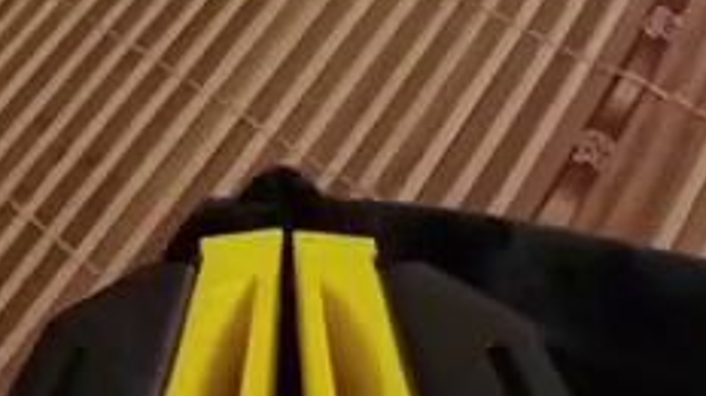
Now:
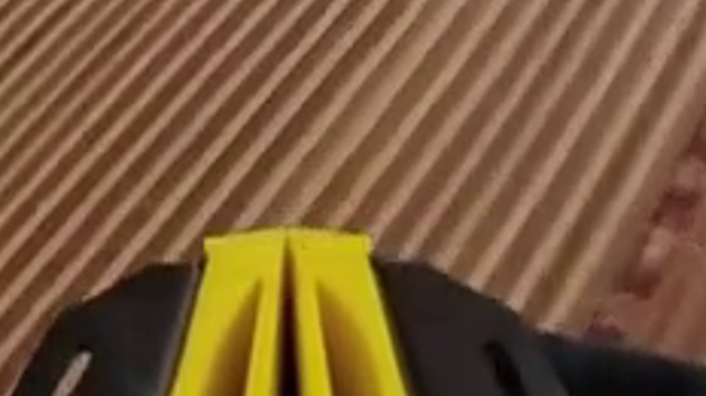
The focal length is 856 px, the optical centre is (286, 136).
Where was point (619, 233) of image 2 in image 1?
[590, 75]
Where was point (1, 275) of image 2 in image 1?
out of view
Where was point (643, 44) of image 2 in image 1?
out of view
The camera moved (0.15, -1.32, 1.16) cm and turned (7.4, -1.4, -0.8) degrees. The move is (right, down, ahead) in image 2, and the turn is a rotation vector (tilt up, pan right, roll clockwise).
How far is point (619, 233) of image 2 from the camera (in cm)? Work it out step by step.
Match in image 1: (590, 75)
Lens distortion: too large to triangulate
Depth by eye ~ 24.0 cm
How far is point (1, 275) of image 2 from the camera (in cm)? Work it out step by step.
Match in image 1: out of view, so can't triangulate
Depth by eye ~ 27.4 cm
